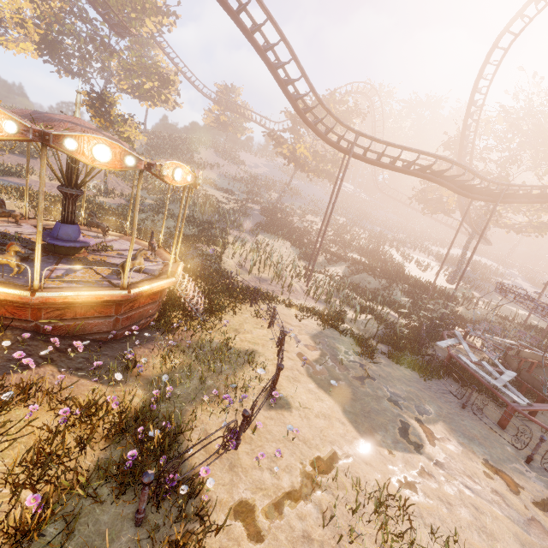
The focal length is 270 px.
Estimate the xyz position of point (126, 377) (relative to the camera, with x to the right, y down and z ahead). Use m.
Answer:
(-3.54, 2.47, 6.57)

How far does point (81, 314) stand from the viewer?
7.50m

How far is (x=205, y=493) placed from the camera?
15.2 ft

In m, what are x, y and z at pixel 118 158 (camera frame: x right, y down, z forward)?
(-3.60, -2.67, 6.35)

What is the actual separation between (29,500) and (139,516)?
4.70ft

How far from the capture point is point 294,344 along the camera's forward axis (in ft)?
34.6

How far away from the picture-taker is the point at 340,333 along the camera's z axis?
12.2 m

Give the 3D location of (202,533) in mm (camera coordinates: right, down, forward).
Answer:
(-1074, 3892, 4117)

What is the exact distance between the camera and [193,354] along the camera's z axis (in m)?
8.44

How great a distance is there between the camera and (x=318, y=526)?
4680 mm

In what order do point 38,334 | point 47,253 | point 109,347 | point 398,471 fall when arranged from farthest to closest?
point 47,253, point 109,347, point 38,334, point 398,471

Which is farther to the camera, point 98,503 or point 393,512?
point 393,512

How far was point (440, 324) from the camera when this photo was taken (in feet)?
60.6

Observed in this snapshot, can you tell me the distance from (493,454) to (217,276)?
13.1 meters

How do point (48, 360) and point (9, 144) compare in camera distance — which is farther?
point (9, 144)

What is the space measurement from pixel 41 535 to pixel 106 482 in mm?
858

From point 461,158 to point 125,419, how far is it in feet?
101

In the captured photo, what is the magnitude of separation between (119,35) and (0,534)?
130 feet

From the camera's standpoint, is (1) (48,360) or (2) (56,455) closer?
(2) (56,455)

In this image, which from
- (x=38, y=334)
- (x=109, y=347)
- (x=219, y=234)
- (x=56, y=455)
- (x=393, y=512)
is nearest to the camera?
(x=56, y=455)

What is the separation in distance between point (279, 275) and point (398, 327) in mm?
7337

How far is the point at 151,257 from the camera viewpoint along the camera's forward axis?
11.2 metres

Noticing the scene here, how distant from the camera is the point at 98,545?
12.0 feet
